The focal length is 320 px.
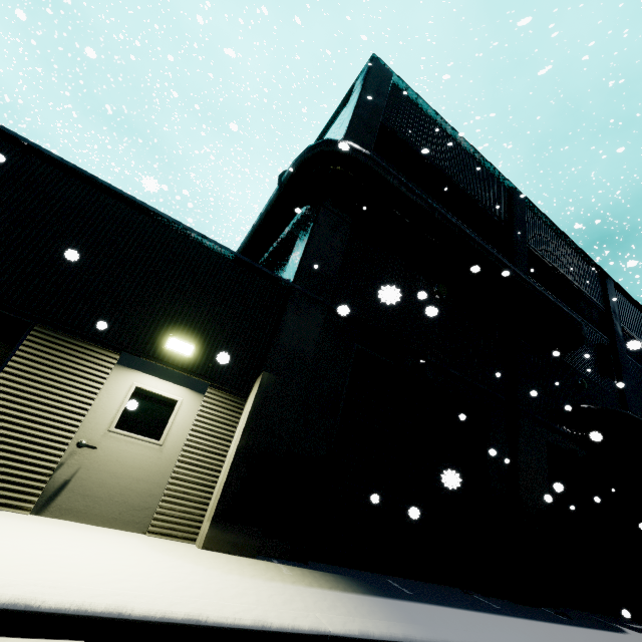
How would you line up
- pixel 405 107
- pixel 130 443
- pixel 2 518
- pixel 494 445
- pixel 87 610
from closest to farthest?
pixel 87 610 < pixel 2 518 < pixel 130 443 < pixel 494 445 < pixel 405 107

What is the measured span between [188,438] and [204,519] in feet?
4.22

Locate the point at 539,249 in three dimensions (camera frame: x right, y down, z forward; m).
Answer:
(9.76, -3.21, 14.36)

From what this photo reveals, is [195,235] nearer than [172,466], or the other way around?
[172,466]

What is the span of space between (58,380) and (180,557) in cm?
306

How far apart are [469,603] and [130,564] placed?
652cm

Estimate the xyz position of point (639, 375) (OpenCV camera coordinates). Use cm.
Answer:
(1609, 276, 1622)

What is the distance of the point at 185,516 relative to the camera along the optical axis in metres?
5.07

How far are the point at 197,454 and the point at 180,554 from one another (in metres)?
1.38

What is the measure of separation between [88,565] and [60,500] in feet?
5.61

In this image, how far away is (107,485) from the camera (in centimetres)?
474

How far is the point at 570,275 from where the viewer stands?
15.3 metres

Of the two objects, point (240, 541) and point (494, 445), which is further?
point (494, 445)

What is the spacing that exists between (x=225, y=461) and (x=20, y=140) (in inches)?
244

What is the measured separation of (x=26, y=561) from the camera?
118 inches

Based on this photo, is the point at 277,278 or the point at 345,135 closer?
the point at 277,278

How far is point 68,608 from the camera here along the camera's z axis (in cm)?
244

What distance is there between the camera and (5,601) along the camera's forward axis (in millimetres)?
2297

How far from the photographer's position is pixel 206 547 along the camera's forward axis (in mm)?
4918

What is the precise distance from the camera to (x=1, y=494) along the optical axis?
4.14 meters

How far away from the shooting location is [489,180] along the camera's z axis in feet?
45.1

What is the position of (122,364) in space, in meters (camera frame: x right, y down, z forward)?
(-3.24, 0.71, 5.25)

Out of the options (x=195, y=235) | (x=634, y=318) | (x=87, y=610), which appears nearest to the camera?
(x=87, y=610)
